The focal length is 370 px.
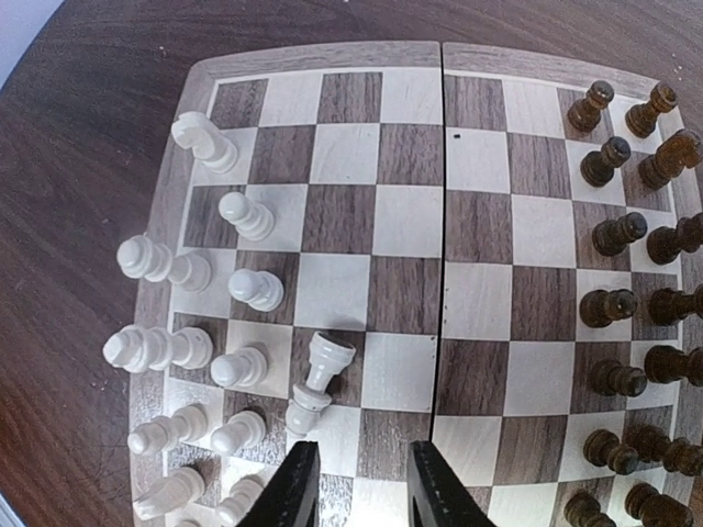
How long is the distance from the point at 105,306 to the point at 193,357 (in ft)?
0.331

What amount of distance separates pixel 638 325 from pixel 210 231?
199 millimetres

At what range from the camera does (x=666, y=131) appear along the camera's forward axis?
14.4 centimetres

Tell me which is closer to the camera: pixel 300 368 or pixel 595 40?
pixel 300 368

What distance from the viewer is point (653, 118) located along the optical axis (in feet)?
0.433

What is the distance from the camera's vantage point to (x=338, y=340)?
140mm

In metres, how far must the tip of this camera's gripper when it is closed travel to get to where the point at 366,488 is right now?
0.056

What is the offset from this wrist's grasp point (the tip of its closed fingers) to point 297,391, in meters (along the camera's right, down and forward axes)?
(-0.024, -0.006, 0.039)

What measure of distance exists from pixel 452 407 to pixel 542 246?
0.075m

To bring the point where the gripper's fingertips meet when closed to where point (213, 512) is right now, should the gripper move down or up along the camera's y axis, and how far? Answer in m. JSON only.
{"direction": "down", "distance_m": 0.063}

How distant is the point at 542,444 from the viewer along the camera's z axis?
127mm

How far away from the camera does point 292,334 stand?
0.149m

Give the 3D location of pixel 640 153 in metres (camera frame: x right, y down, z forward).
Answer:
(0.142, -0.054, 0.144)

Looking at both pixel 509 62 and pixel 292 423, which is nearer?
pixel 292 423

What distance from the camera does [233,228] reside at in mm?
161

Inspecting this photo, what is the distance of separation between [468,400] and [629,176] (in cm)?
12.9

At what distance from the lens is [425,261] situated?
0.147 metres

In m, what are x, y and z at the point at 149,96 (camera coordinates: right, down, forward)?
(-0.146, -0.116, 0.218)

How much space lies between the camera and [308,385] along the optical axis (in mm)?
135

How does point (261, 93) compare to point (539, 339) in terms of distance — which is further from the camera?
point (261, 93)

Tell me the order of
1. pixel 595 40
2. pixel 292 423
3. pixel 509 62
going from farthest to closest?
pixel 595 40 > pixel 509 62 > pixel 292 423

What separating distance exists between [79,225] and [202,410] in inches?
6.37

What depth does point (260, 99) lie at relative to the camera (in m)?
0.173

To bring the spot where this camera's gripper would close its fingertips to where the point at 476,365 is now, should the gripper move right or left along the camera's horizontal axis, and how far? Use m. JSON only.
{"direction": "right", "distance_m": 0.045}

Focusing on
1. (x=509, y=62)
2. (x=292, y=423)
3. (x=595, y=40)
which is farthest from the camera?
(x=595, y=40)

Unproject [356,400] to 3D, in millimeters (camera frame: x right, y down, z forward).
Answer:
(0, 55, 140)

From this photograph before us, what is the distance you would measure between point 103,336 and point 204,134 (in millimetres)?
142
